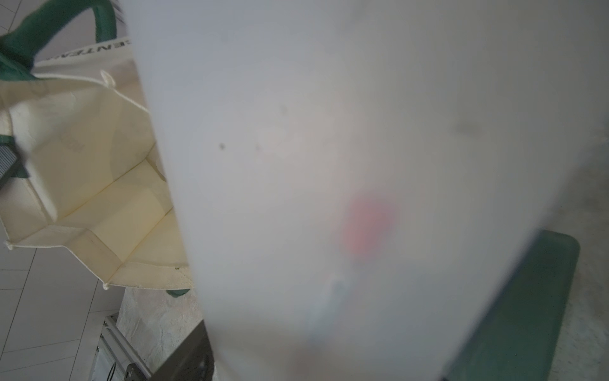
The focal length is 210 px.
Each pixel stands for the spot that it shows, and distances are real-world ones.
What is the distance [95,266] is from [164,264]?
6.8 centimetres

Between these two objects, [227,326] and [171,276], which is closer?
[227,326]

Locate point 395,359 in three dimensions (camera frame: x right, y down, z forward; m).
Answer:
(0.030, 0.046, 0.065)

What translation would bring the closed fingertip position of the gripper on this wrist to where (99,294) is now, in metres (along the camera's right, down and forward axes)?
(-0.530, 0.186, 0.476)

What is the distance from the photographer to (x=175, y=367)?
0.197ft

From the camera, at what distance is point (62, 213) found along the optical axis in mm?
245

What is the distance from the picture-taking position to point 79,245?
238 mm

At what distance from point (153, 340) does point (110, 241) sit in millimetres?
267

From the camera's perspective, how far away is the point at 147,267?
0.898 ft

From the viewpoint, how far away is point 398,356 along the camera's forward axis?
61 mm

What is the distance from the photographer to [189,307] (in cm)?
37.5

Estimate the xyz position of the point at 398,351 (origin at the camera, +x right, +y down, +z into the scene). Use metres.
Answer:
(0.029, 0.041, 0.061)

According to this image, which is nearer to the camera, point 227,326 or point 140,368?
point 227,326

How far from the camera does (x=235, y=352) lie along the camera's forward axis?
0.071 meters

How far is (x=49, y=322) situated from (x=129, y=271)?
489mm

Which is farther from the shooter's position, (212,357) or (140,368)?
(140,368)

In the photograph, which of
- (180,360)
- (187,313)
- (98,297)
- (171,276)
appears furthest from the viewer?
(98,297)

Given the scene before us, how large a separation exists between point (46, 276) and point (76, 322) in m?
0.133

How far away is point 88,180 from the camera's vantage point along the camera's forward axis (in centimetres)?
26.1

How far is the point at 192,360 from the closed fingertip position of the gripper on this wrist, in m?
0.045

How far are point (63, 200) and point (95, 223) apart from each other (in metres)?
0.037

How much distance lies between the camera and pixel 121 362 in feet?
1.533

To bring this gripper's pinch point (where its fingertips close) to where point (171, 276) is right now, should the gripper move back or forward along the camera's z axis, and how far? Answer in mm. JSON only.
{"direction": "forward", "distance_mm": 175}

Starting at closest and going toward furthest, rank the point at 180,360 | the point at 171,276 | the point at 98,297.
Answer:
the point at 180,360, the point at 171,276, the point at 98,297

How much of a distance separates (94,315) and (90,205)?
19.50 inches

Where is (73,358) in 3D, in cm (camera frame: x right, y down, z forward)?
(-57.0, 37.8, 54.0)
